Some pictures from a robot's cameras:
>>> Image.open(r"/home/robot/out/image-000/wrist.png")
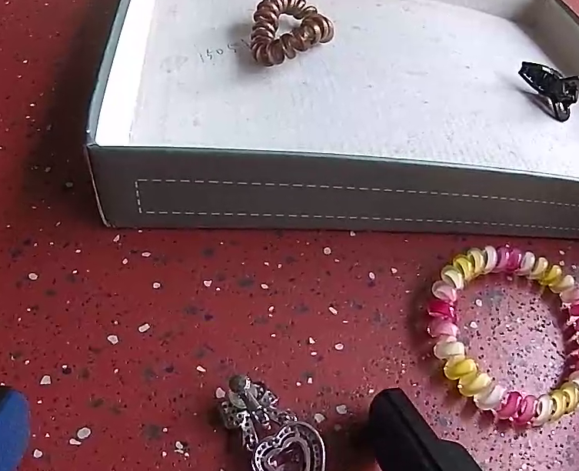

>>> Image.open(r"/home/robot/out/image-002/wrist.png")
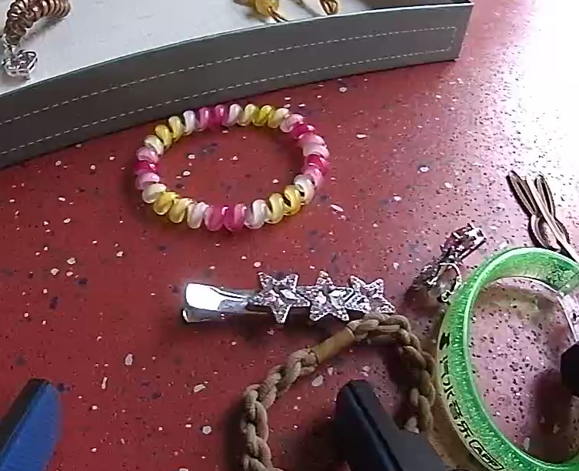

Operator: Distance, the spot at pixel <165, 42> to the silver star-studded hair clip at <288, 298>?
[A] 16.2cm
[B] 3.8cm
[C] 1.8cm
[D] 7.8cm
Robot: A
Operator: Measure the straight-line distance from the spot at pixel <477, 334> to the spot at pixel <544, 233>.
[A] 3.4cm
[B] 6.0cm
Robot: B
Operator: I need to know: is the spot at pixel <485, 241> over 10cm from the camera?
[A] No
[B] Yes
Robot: B
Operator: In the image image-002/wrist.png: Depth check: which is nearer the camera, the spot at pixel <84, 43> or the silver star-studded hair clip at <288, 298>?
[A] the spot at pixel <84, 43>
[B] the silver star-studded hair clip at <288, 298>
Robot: B
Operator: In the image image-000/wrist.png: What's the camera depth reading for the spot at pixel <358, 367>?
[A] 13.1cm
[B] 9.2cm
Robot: A
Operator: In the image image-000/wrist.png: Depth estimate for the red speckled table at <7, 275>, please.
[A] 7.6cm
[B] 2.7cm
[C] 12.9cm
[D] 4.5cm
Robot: C
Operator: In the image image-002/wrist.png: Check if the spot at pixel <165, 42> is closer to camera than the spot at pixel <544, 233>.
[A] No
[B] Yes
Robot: A
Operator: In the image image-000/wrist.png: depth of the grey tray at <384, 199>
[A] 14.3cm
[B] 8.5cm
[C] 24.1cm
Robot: A
